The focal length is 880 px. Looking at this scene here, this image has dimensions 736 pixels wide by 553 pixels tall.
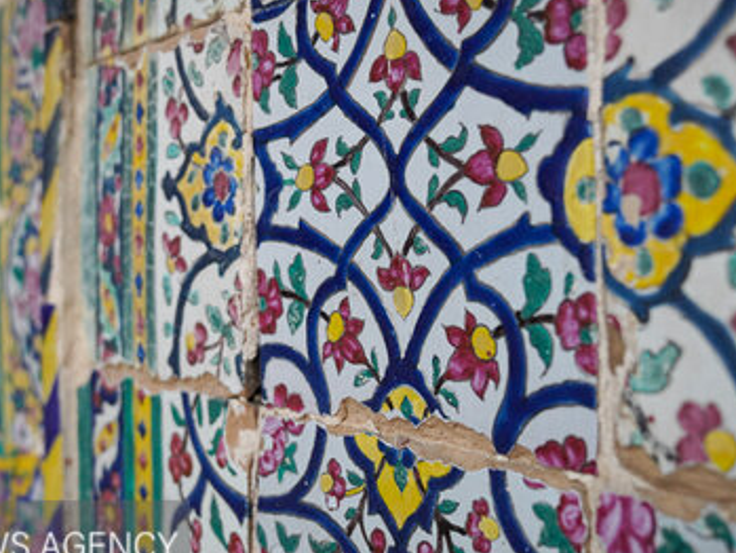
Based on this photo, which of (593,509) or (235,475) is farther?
(235,475)

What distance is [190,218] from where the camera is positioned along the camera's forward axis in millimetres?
552

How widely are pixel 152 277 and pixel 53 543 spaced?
10.3 inches

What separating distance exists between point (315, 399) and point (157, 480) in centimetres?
18

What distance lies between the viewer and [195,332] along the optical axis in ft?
1.81

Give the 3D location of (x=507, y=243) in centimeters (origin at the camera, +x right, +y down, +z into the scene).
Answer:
(6, -1, 37)

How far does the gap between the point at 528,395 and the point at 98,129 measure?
0.41 metres

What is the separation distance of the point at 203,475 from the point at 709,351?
1.12ft

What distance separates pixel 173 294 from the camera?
22.4 inches

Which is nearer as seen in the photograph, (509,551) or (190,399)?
(509,551)

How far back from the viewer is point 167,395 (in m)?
0.58

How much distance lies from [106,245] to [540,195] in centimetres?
38

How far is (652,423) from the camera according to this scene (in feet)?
1.07

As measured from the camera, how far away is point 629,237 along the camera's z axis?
331 mm

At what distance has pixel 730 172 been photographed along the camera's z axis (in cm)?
30

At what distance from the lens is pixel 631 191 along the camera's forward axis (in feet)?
1.09

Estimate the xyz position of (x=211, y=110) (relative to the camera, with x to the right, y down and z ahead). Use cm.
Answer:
(-9, -10, 53)

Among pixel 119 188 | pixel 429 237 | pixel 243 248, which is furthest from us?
pixel 119 188

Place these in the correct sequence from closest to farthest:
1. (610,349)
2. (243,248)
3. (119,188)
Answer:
(610,349) → (243,248) → (119,188)

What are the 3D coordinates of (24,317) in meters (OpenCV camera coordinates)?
(-0.29, 0.04, 0.75)

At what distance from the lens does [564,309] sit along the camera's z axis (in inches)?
13.8

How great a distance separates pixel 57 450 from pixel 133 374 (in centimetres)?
13
